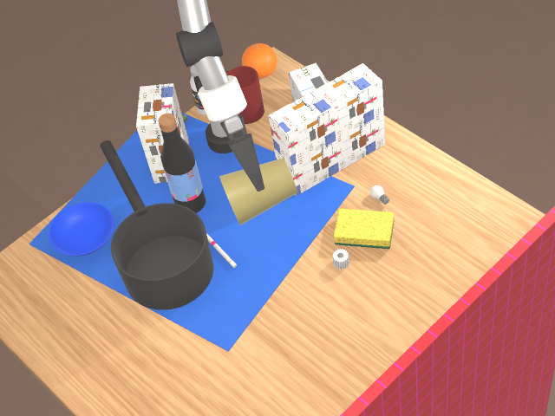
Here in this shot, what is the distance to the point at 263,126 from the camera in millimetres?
2068

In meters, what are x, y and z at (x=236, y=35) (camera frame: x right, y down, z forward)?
(-0.134, -0.562, 3.338)

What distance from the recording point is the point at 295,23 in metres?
3.342

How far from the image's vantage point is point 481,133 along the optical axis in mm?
2954

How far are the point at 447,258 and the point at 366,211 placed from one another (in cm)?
17.1

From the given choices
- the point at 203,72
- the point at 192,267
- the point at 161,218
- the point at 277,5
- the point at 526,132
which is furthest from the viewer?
the point at 277,5

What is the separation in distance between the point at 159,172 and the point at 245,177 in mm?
346

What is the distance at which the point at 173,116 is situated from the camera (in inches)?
70.35

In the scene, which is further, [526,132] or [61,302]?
[526,132]

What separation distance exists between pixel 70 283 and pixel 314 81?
2.012 ft

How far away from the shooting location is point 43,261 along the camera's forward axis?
191.6 cm

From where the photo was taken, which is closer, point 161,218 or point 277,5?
point 161,218

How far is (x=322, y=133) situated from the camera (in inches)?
73.34

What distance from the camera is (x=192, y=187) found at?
74.42 inches

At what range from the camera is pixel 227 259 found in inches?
73.17

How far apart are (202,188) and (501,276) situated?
0.597 metres

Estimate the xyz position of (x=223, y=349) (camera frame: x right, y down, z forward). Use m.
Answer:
(-0.093, 0.243, 1.750)
